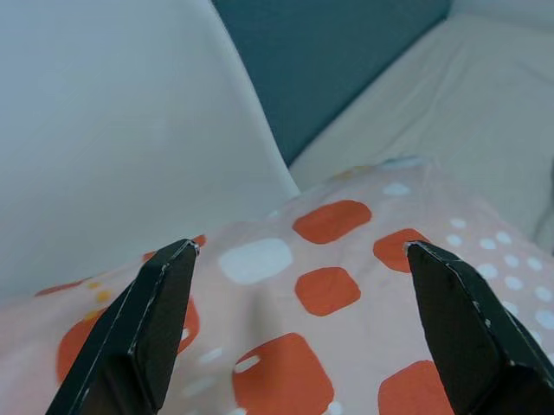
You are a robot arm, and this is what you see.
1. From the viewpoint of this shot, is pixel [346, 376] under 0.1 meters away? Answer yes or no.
No.
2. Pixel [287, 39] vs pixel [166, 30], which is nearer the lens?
pixel [166, 30]
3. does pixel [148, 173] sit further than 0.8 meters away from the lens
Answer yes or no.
No.
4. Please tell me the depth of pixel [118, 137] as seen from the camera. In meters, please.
0.31
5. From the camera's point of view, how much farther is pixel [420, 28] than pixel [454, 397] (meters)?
0.76
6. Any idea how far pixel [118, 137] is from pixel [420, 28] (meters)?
0.81
